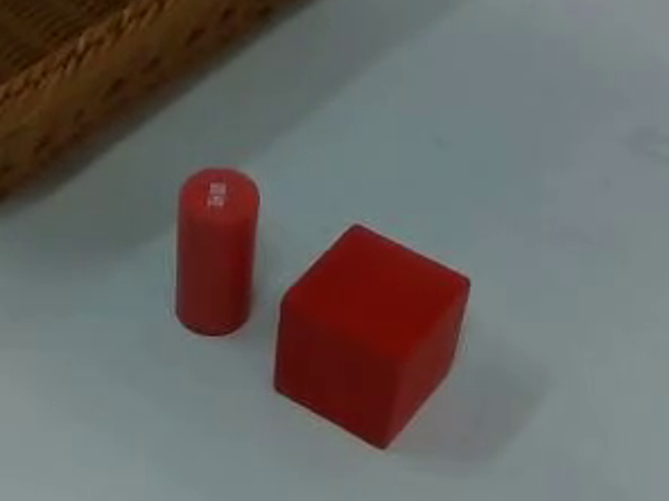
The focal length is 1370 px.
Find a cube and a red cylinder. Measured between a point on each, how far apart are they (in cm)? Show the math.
Cube: pixel (367, 335), depth ~ 45.4 cm
Red cylinder: pixel (213, 249), depth ~ 48.6 cm
Offset in the image plane ~ 5.8 cm
Depth offset = 48.6 - 45.4 = 3.2 cm
Straight-line distance = sqrt(offset in the image plane**2 + depth offset**2) = sqrt(5.8**2 + 3.2**2) = 6.6 cm
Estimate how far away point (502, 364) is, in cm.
51.1
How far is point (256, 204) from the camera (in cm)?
48.4
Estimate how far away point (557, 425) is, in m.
0.49
